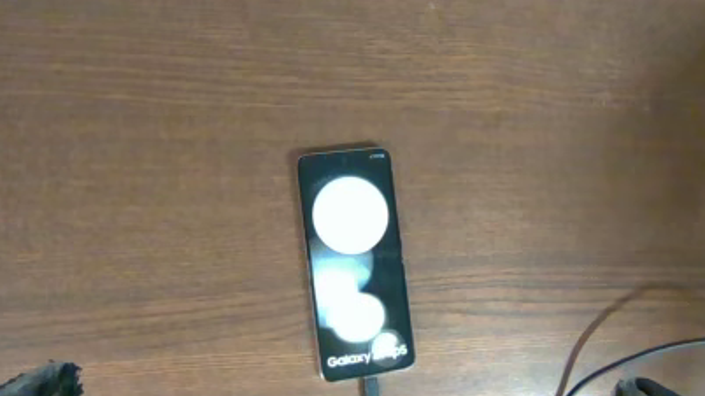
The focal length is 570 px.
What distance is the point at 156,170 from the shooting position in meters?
0.398

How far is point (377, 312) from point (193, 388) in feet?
0.455

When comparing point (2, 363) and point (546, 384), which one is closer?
point (2, 363)

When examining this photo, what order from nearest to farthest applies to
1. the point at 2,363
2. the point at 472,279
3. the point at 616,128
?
the point at 2,363, the point at 472,279, the point at 616,128

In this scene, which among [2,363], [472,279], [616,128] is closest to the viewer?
[2,363]

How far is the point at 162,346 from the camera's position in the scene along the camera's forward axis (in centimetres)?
38.8

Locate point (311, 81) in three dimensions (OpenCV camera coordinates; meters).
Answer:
(-0.031, -0.088, 0.429)

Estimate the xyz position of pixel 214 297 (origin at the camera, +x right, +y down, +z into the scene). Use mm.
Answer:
(-96, 69, 399)

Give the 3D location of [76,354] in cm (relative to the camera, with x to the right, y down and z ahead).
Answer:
(-18.3, 10.4, 37.6)

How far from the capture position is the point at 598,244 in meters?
0.469

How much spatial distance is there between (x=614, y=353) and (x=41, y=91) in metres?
0.477

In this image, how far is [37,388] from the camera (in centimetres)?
8.4

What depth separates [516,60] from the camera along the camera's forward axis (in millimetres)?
468

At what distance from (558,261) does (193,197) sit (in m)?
0.289

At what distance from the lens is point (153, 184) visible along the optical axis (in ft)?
1.302

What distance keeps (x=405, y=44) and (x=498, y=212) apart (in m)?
0.152

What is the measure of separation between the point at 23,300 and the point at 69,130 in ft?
0.383

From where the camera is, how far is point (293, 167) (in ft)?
1.375

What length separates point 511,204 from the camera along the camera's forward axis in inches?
17.90

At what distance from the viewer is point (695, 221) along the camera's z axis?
0.491 m

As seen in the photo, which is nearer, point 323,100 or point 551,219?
point 323,100

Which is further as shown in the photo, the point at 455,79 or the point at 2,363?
the point at 455,79

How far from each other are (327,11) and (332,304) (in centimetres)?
22.1
